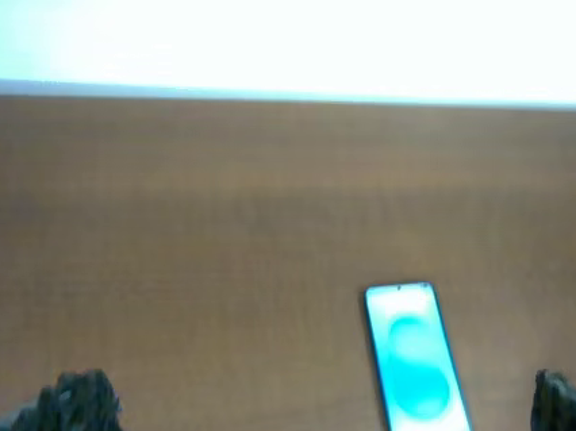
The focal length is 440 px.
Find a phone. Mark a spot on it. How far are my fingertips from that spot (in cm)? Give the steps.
Where the fingertips would meet: at (327, 399), depth ≈ 9.5 cm
Phone: at (422, 397), depth ≈ 40.2 cm
Ahead = object depth - fingertip depth = 40.2 - 9.5 = 30.7 cm
Right of the fingertips ≈ 8.4 cm
Down from the fingertips ≈ 10.7 cm
Total distance = √(ahead² + right² + down²) = √(30.7² + 8.4² + 10.7²) = 33.6 cm
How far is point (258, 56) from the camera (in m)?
0.496
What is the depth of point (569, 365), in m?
0.453
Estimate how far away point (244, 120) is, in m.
0.526
